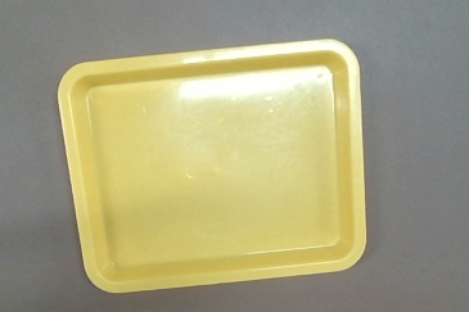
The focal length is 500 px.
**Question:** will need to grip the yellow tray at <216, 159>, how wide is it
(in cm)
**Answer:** 33.3

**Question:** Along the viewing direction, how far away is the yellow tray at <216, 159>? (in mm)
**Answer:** 587

